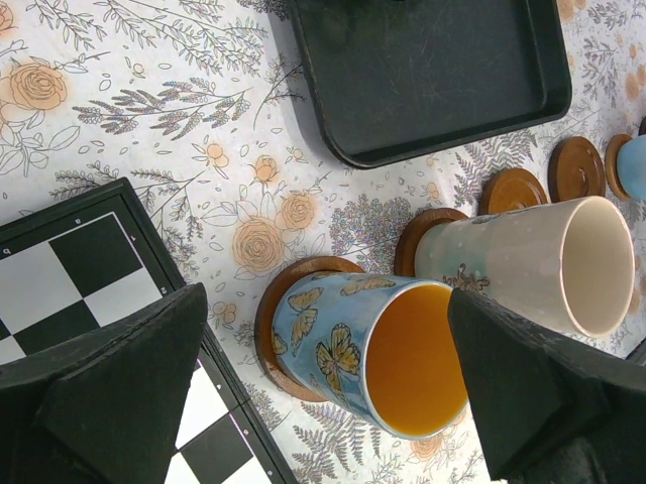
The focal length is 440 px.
Query: Based on this photo, what's the distance between the point at (114,169) and the point at (504,80)?
A. 39.5 centimeters
B. 8.9 centimeters
C. 14.6 centimeters
D. 24.0 centimeters
Result: A
Query: How far away does the point at (264,332) sit from the point where this was shot?
A. 30.2 centimeters
B. 57.7 centimeters
Result: A
Query: Camera distance of the point at (291,171)?
A. 32.8 centimeters
B. 12.9 centimeters
C. 20.6 centimeters
D. 8.1 centimeters
Result: A
Query: the camera and the point at (205,88) more than 20 centimeters apart?
A. No
B. Yes
Result: B
Query: Now determine: the point at (114,169) or the point at (504,80), which is farther from the camera?
A. the point at (114,169)
B. the point at (504,80)
Result: B
Query: camera to the point at (7,33) distance pls
A. 13.8 centimeters
B. 24.2 centimeters
Result: B
